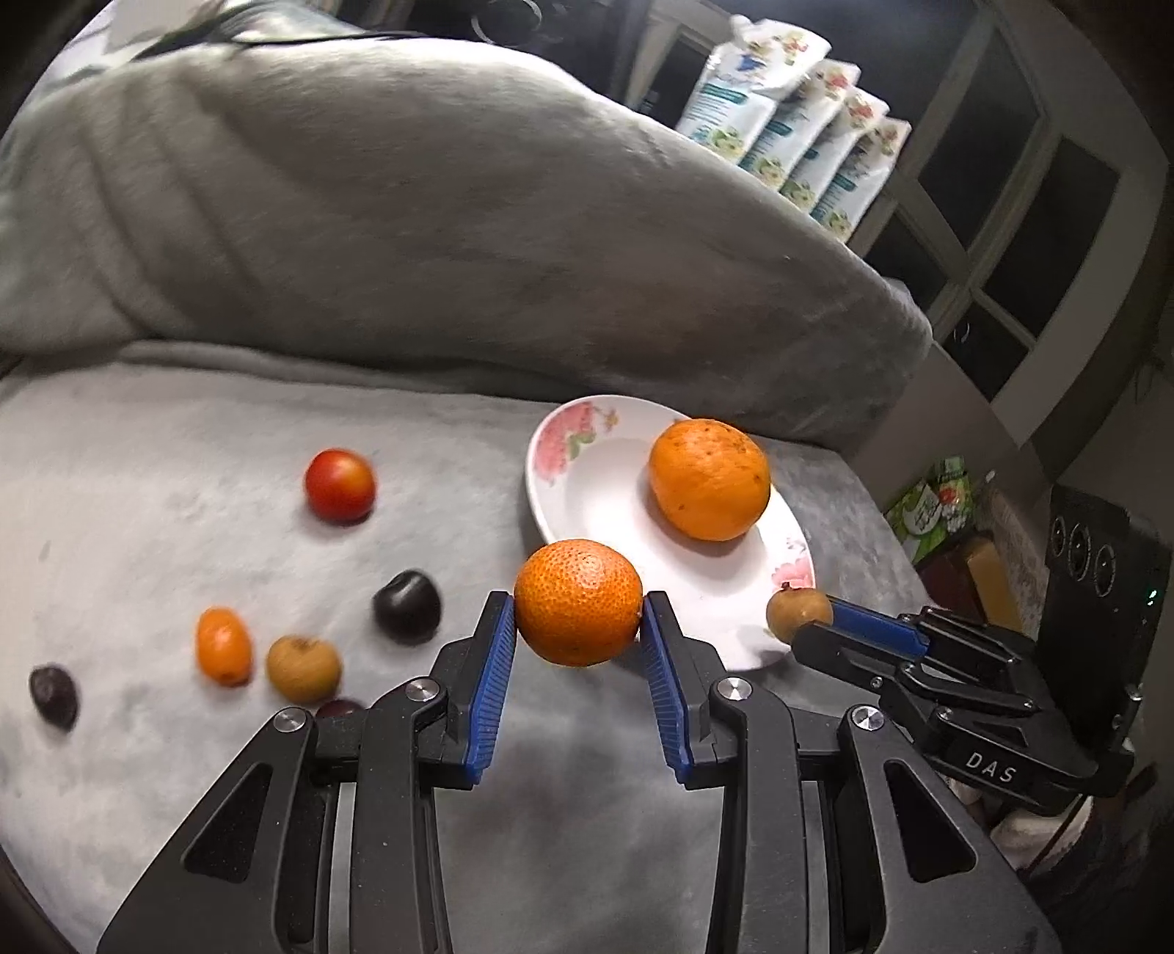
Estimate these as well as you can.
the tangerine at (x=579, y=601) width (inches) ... 1.3
